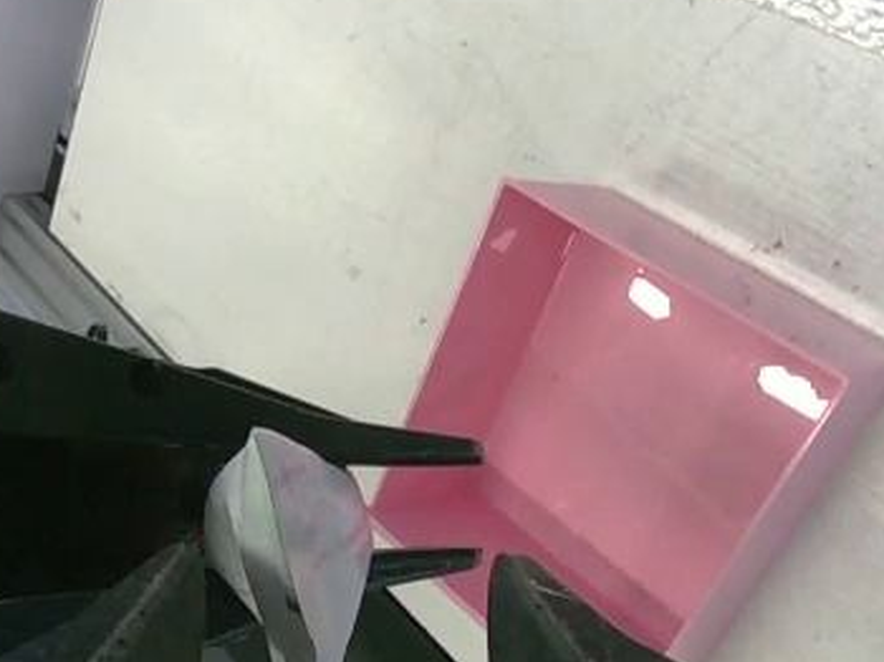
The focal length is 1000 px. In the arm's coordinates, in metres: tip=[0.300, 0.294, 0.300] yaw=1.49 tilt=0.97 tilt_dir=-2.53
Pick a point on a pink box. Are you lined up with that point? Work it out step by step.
Pink box: at (660, 403)
Spot straight below the gripper: (851, 406)
Offset right in the picture ≈ -0.092 m
Offset up in the picture ≈ -0.013 m
Picture right, in the arm's axes = (cos(yaw), sin(yaw)) = (cos(1.49), sin(1.49)) = (0.081, 0.997)
Picture up, in the arm's axes = (-sin(yaw), cos(yaw)) = (-0.997, 0.081)
Move = offset right * picture right + offset up * picture up = -0.092 * (0.081, 0.997) + (-0.013) * (-0.997, 0.081) = (0.006, -0.093) m
Target = tip + move = (0.300, 0.294) + (0.006, -0.093) = (0.306, 0.201) m
Length of the move = sqrt(0.006^2 + (-0.093)^2) = 0.093 m
Lined up (within 0.02 m)? 0.093 >= 0.02, so no
